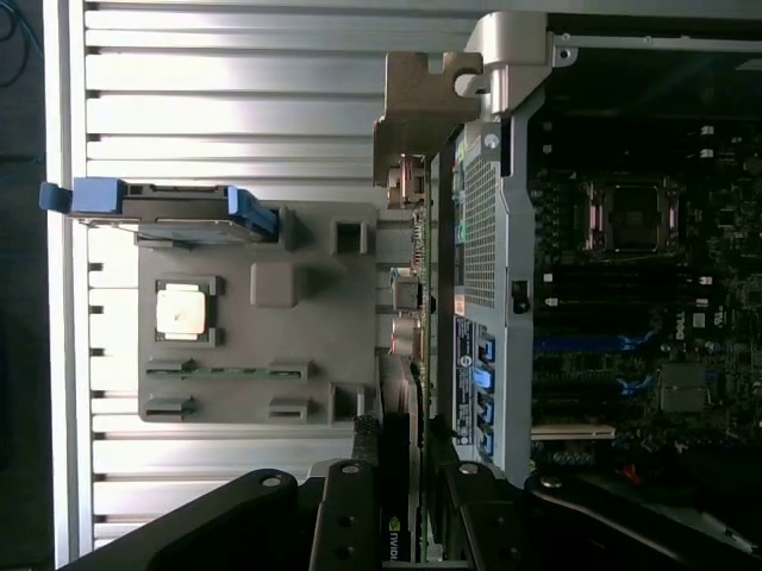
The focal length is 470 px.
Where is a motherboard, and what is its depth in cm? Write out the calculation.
Location: (647, 205)
Opposite edges: (645, 120), (645, 453)
Span in pixels = 453 - 120 = 333 px
Real span ~ 31.0 cm
Depth = focal length * real span / span in pixels = 470 * 31.0 / 333 = 43.8 cm
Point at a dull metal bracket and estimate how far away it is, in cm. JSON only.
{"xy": [424, 110], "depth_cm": 11.1}
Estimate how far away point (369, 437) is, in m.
0.13
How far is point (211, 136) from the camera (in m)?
0.44
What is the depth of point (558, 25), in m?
0.28
